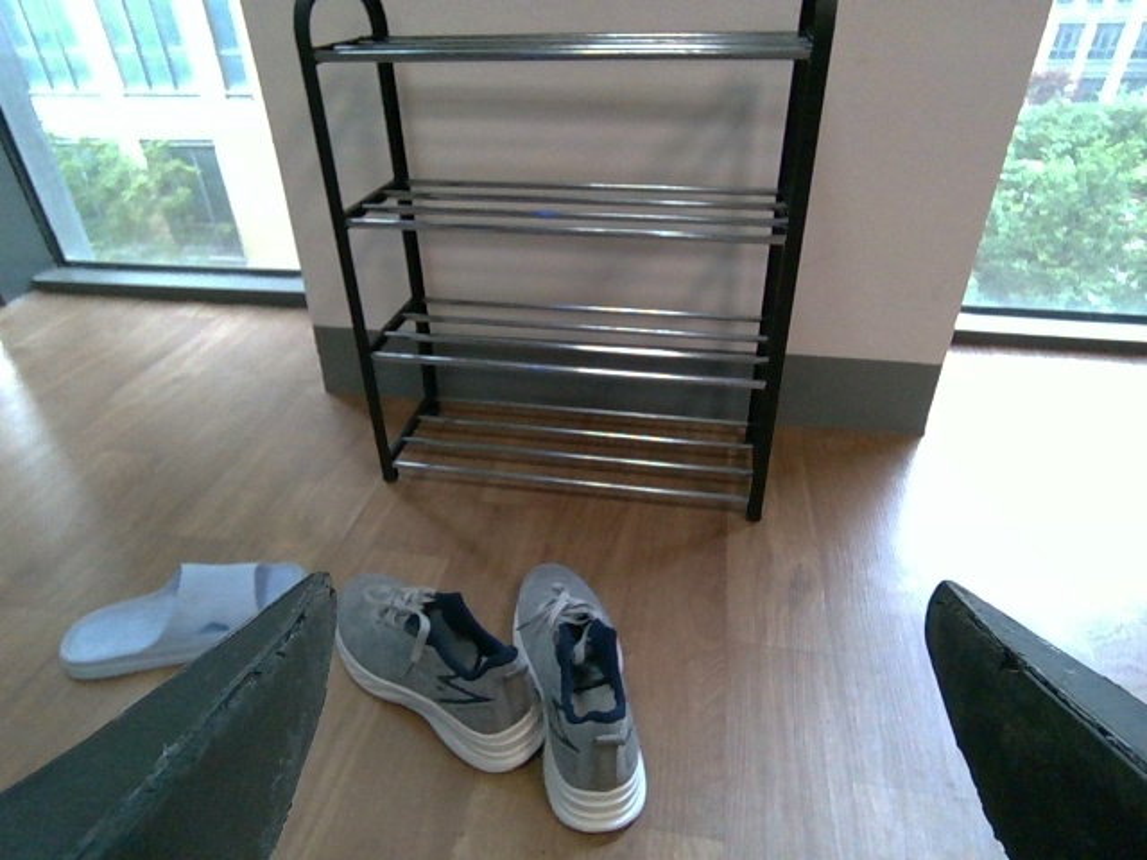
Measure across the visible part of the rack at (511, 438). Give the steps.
Physical span ≈ 50.1 cm
Edges: (339, 259), (798, 259)
Span in the image = 798 - 339 = 459 px
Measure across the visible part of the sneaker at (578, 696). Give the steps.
Physical span ≈ 7.1 cm
Edges: (543, 704), (622, 688)
Span in the image = √((622 - 543)² + (704 - 688)²) = 81 px
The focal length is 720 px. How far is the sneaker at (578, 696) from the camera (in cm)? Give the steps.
Depth = focal length · physical span / span in the image = 720 · 7.1 / 81 = 63.1 cm
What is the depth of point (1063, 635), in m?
0.747
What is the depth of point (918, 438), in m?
1.090
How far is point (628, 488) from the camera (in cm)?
93.5
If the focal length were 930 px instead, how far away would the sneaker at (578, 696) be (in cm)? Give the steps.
Depth = focal length · physical span / span in the image = 930 · 7.1 / 81 = 81.5 cm
